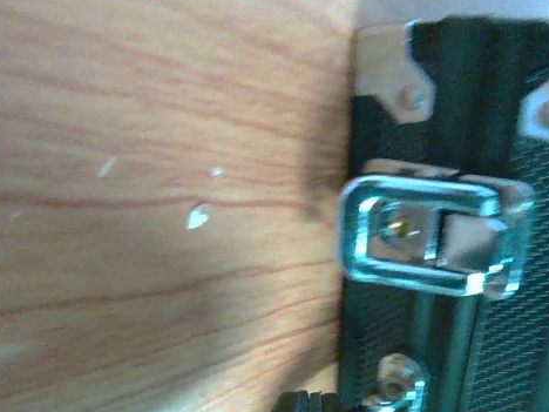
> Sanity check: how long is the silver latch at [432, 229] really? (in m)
0.041 m
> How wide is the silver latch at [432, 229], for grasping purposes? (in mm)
28 mm
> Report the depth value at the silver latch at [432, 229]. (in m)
0.102 m
